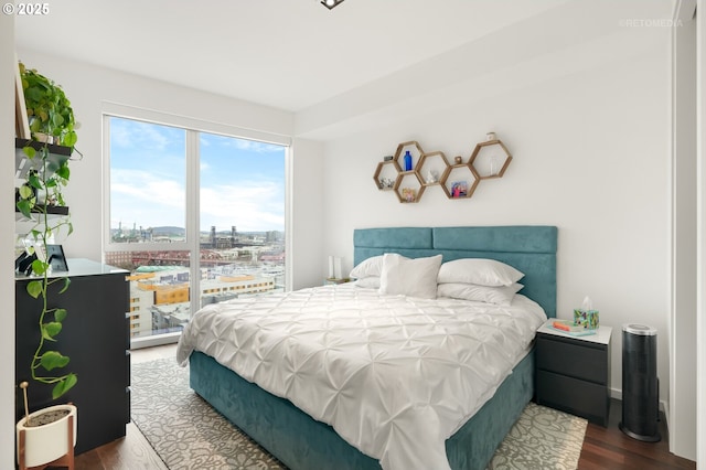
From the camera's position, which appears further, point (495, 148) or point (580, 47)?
point (495, 148)

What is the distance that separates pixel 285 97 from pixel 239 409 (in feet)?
11.2

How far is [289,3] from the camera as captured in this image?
2443 mm

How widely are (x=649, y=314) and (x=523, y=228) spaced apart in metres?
1.05

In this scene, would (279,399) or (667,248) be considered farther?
(667,248)

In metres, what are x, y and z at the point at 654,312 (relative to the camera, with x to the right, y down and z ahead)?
(2.15, 0.55, 2.51)

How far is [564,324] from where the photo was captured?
2.55m

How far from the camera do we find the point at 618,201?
8.73 ft

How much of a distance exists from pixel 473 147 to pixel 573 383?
2190mm

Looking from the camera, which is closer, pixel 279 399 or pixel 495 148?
pixel 279 399

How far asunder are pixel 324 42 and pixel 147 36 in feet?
4.69

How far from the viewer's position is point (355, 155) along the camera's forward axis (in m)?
4.64

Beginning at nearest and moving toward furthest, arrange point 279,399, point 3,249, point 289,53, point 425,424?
point 3,249
point 425,424
point 279,399
point 289,53

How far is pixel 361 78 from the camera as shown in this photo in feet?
12.1

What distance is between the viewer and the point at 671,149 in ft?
6.68

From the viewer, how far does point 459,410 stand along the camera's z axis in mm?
1478

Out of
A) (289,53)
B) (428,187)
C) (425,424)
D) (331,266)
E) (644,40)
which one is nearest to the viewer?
(425,424)

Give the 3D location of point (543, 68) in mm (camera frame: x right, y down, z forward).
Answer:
(1491, -1301, 2764)

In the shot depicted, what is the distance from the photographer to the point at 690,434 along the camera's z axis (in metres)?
1.93

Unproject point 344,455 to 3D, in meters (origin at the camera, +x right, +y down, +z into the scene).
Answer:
(-0.04, 0.95, 1.52)

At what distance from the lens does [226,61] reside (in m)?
3.28

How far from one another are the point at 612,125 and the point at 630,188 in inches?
19.7

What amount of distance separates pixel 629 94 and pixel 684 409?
2.13 m
